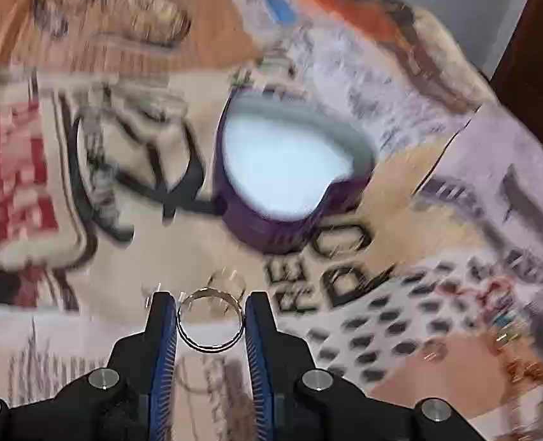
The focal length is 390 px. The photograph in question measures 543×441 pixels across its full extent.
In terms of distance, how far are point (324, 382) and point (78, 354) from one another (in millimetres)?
115

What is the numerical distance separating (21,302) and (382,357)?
0.544ft

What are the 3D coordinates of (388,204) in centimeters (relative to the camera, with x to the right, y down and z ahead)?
(7.5, -1.0, 24.4)

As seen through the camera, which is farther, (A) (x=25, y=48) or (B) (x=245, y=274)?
(A) (x=25, y=48)

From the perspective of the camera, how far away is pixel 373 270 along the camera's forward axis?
0.685ft

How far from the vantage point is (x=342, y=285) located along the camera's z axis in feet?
0.69

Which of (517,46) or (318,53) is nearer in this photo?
(318,53)

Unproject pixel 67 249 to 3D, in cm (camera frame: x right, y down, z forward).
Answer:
(-10.1, 1.5, 17.8)

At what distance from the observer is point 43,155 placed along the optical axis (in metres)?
0.20

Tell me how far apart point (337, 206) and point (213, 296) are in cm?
9.6

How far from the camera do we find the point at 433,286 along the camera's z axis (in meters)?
0.18

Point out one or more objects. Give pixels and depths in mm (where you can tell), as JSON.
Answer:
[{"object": "silver ring", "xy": [210, 324]}, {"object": "gold ring", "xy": [226, 281]}, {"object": "red cord bracelet", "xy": [531, 370]}, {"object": "purple heart-shaped box", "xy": [292, 173], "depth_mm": 229}]

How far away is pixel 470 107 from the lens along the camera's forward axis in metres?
0.41

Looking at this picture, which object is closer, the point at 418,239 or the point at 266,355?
the point at 266,355

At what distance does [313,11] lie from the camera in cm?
59.9

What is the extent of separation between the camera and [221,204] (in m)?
0.22

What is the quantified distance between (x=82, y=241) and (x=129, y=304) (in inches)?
1.70

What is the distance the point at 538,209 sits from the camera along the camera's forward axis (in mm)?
285
